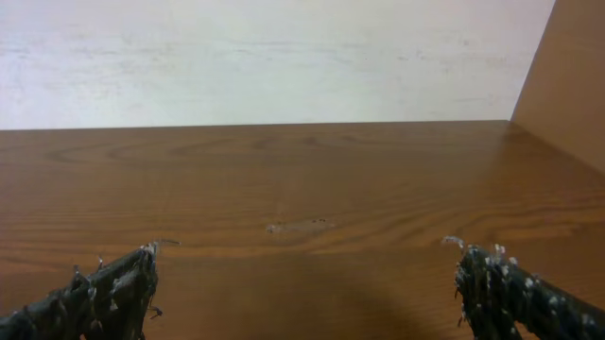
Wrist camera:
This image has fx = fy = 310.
<question>How far does the wooden side board at (410,183) sit from the gripper fingertips?</question>
<answer>Around 396 mm, I'd say.</answer>
